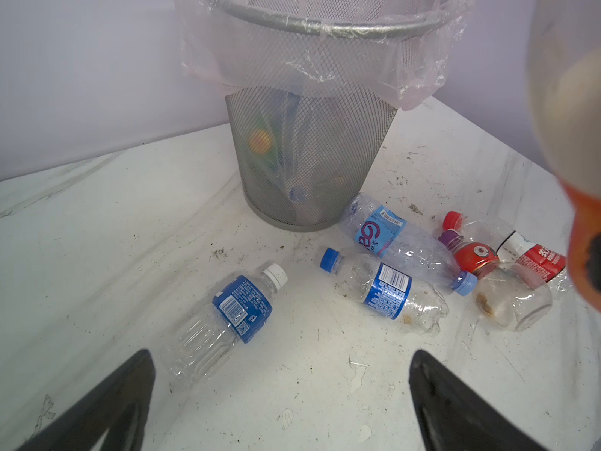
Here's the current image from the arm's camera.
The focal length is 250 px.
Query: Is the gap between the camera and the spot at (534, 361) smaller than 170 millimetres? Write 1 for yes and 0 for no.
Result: 0
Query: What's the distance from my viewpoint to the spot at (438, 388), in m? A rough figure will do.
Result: 0.08 metres
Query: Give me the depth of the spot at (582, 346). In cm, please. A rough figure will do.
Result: 36 centimetres
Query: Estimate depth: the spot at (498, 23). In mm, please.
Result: 624 millimetres
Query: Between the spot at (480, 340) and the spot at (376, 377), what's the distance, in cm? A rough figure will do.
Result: 15 centimetres
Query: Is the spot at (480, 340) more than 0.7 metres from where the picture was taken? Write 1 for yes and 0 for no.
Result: 0
